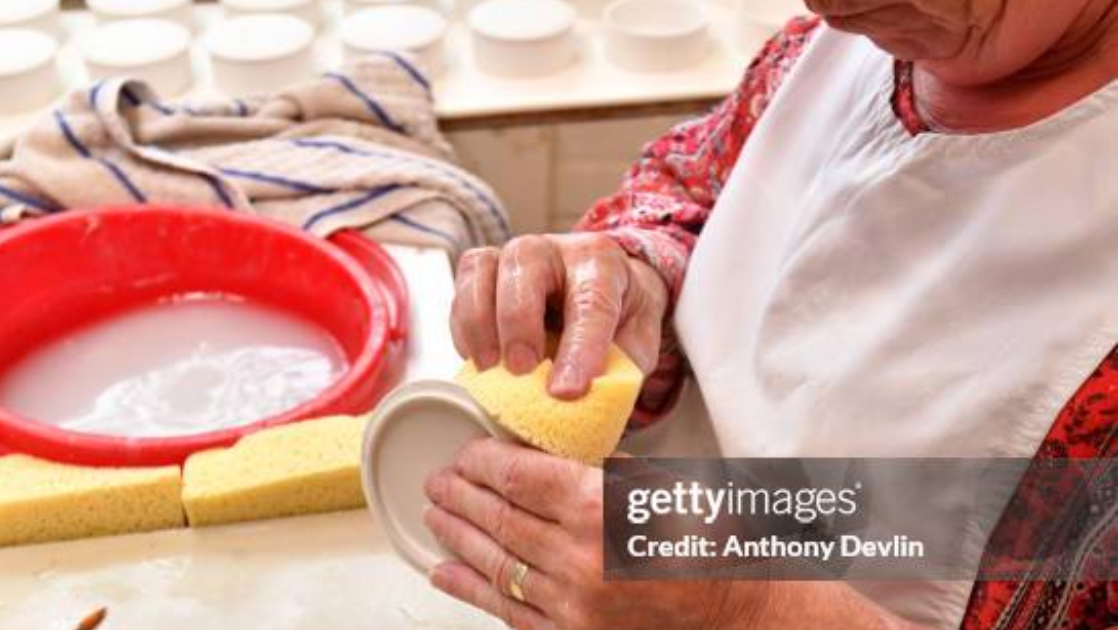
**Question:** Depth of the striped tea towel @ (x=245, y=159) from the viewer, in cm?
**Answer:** 134.3

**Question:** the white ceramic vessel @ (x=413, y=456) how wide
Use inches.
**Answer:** 3.6

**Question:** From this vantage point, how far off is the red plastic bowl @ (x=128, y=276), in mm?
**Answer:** 1294

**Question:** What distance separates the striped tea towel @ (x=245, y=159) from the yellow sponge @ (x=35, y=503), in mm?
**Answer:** 361

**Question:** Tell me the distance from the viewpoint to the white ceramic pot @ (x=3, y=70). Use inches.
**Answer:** 57.0

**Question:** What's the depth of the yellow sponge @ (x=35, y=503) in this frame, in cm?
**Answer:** 108.2

